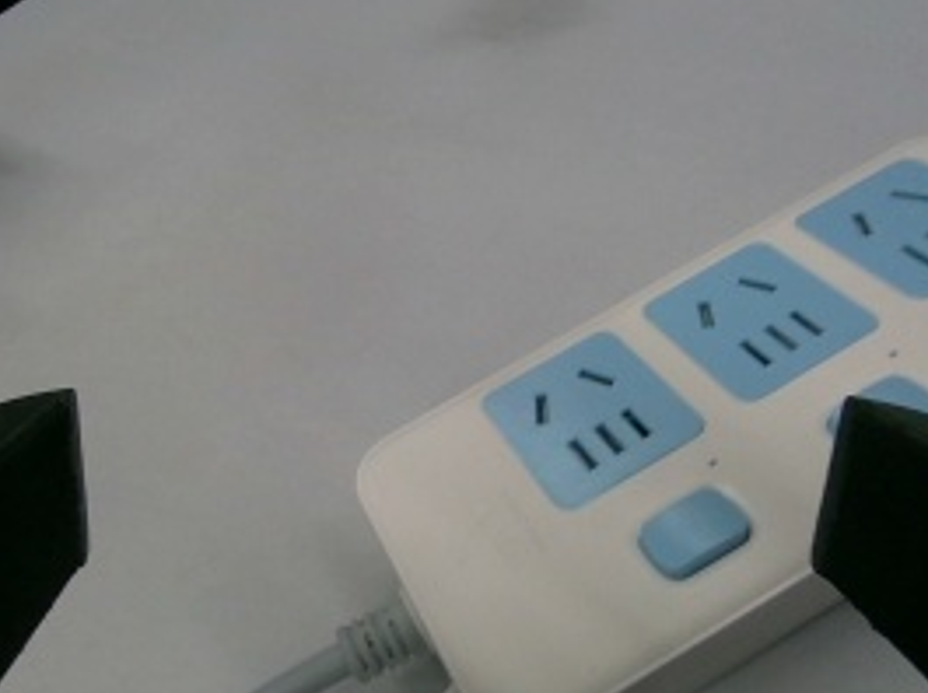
What does the blue button at x=698, y=530 measure across?
The real-world width of the blue button at x=698, y=530 is close to 1.1 centimetres.
The blue button at x=698, y=530: how long?
The longest measurement of the blue button at x=698, y=530 is around 1.8 centimetres.
